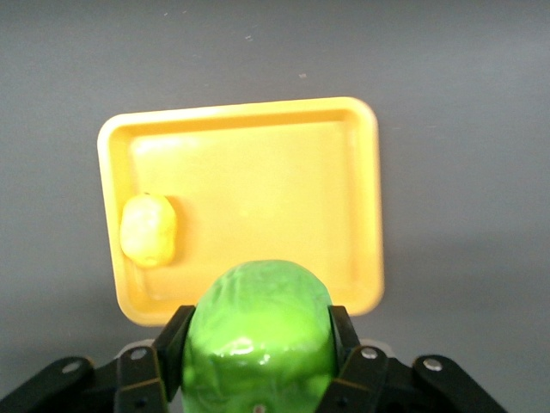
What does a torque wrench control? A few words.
How tightly a fastener is turned
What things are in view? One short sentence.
A yellow tray, a yellow lemon-like object, a rounded green object and black gripper jaws on a grey surface.
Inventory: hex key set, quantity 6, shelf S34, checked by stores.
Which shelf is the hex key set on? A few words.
Shelf S34
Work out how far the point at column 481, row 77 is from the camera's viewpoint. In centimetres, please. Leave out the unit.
40.3
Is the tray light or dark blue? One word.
Yellow
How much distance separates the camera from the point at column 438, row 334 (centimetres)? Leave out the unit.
44.2
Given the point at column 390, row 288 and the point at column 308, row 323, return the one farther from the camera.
point at column 390, row 288
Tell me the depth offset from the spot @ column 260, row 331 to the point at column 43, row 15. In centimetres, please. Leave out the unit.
27.4
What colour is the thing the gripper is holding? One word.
Green
